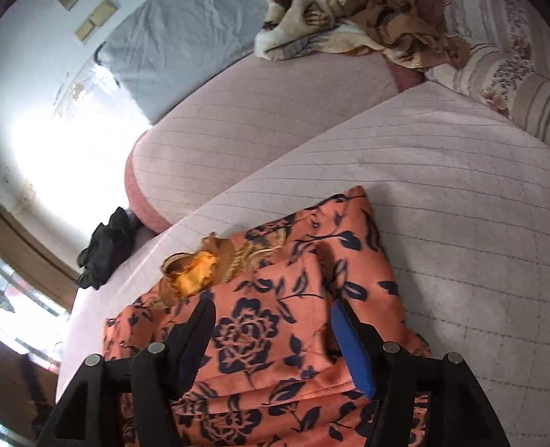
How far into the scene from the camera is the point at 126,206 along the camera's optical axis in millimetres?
580

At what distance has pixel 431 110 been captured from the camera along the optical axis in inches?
11.33

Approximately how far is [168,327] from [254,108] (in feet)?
1.357

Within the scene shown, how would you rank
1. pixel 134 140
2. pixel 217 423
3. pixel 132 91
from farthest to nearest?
pixel 134 140, pixel 132 91, pixel 217 423

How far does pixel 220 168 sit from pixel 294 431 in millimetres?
467

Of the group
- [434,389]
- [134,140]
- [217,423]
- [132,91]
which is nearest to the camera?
[434,389]

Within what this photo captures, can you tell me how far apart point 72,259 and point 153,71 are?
1101 mm

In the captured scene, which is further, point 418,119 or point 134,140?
point 134,140

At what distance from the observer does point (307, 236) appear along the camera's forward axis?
24.6 centimetres

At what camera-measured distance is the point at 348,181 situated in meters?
0.289

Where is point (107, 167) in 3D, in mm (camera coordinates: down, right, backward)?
(-227, -642, -704)

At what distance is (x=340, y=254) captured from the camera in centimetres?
19.9

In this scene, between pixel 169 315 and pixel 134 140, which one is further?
pixel 134 140

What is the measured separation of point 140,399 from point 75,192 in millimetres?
1104

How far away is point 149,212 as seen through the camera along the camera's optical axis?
0.526 meters

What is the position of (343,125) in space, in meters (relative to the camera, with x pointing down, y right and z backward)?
(-0.197, 0.135, -0.419)

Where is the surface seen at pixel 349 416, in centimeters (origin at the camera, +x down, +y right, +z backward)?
(13.4, 5.4, -11.4)

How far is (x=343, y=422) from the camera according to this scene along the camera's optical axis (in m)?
0.113

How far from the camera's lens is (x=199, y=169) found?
47.8 centimetres

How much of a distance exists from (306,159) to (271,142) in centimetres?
10.4

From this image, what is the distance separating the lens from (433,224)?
18.5 cm

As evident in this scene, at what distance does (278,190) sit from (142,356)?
0.322m

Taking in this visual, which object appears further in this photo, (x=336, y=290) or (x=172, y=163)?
(x=172, y=163)
